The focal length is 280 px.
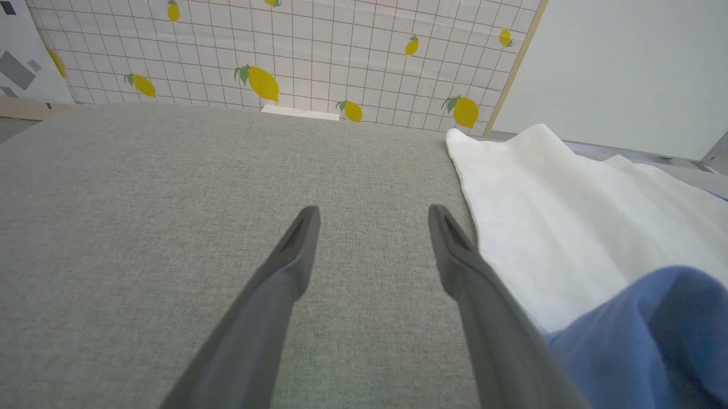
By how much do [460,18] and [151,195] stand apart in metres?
0.754

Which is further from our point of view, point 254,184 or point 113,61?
point 113,61

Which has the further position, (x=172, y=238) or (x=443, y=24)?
(x=443, y=24)

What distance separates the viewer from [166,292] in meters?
0.141

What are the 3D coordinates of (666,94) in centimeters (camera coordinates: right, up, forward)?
(110.7, 36.7, 95.7)

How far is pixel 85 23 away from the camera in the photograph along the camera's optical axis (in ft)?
2.179

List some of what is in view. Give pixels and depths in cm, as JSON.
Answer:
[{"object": "grid-patterned wall", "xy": [341, 45], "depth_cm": 71.1}]

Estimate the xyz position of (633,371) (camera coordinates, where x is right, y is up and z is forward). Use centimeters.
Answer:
(8.0, -5.3, 7.7)

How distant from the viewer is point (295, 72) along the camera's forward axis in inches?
29.70

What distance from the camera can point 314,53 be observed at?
723 millimetres

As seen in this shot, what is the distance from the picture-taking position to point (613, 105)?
98.8cm

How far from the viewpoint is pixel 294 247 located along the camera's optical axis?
8.8 cm

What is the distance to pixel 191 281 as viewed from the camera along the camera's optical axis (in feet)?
0.482

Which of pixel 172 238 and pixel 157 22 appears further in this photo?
pixel 157 22

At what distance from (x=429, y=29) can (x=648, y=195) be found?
59.7 centimetres

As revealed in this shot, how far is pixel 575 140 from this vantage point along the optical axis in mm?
1086

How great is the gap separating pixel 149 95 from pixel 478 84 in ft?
3.123

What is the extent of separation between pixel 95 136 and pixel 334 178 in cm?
22.7
